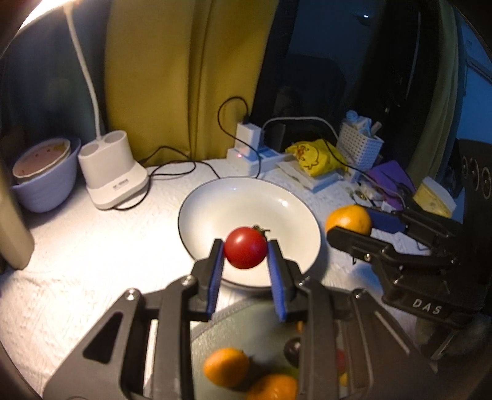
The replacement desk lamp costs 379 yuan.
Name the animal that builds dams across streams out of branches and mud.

The beaver builds dams out of branches and mud.

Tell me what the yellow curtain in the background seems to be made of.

It seems to be made of fabric.

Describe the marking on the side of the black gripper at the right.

White letters reading DAS

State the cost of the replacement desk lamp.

379 yuan

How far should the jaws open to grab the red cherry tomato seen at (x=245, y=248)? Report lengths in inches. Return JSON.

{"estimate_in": 1.1}

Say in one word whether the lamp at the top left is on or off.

On

